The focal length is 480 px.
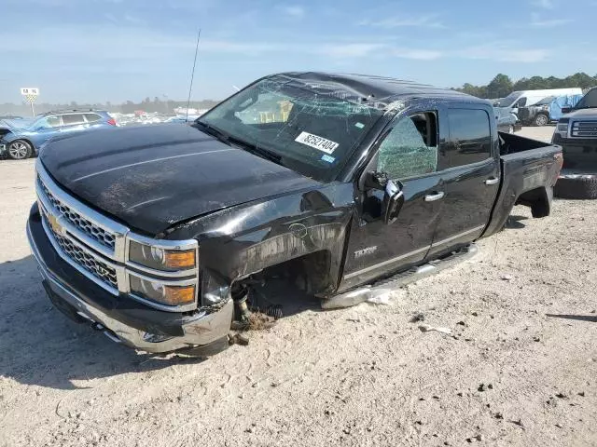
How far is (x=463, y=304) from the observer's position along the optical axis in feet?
13.5

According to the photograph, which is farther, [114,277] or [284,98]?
[284,98]

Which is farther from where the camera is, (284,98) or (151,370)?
(284,98)

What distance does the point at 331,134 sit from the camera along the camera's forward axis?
11.6ft

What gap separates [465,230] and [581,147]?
5394 millimetres

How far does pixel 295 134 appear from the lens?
143 inches

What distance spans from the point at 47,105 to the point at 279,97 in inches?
1770

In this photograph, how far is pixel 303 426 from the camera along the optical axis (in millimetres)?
2590

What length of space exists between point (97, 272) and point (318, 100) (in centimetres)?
215

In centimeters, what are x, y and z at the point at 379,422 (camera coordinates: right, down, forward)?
(44, 109, 264)

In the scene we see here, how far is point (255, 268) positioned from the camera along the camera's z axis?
108 inches

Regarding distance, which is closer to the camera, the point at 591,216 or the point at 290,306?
the point at 290,306

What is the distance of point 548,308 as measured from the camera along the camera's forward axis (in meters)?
4.09

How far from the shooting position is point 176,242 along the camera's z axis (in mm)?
2430

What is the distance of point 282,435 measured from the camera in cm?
252

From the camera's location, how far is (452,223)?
4254 mm

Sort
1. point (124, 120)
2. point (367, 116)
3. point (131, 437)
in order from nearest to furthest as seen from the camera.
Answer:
point (131, 437) < point (367, 116) < point (124, 120)

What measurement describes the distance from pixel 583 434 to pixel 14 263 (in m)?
4.76

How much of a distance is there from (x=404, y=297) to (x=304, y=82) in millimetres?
2098

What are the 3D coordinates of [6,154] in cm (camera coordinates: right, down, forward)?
(-869, -207, 1438)

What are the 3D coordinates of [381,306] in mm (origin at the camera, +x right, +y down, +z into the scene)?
(689, 689, 3994)

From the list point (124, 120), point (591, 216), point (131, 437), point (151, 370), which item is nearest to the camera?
point (131, 437)

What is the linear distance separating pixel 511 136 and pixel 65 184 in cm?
536
